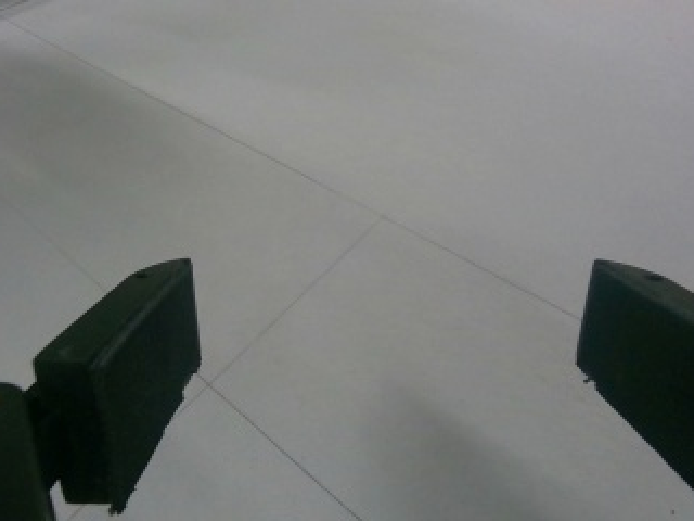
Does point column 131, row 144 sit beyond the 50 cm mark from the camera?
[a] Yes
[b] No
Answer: [b]
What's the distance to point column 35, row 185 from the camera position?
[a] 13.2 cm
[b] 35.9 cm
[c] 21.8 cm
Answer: [c]
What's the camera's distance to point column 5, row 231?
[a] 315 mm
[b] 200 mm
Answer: [b]
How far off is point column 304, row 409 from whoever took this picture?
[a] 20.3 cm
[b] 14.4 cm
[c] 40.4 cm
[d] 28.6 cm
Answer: [b]
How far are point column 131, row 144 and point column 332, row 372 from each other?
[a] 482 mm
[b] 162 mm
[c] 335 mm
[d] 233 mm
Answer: [b]
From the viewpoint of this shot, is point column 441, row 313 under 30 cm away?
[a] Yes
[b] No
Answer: [a]
